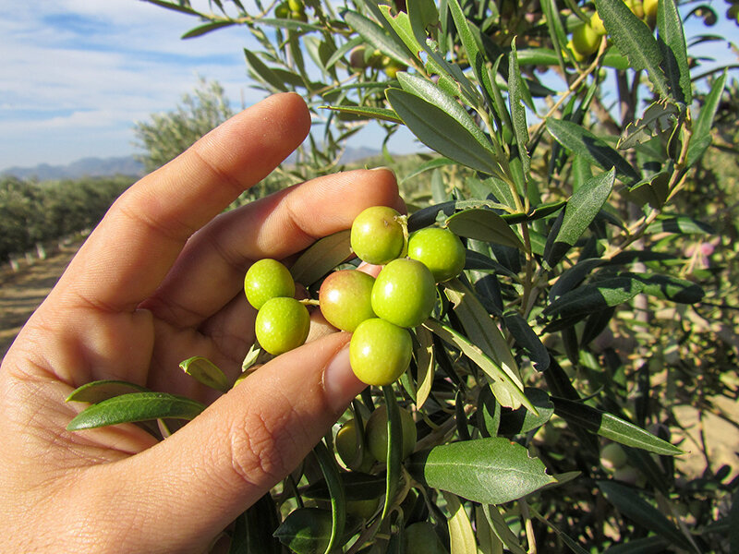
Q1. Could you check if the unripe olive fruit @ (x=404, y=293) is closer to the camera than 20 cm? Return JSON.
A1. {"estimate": true}

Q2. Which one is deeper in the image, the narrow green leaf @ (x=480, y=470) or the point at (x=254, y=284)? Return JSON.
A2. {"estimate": "point at (x=254, y=284)"}

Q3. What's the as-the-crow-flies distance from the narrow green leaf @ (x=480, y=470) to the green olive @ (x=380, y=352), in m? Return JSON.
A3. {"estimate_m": 0.047}

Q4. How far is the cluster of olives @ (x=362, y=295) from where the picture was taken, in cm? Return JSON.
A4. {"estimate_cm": 18.3}

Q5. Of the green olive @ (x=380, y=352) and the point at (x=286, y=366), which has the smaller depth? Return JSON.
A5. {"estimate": "green olive @ (x=380, y=352)"}

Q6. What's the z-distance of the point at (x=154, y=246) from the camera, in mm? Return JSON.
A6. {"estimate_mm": 269}

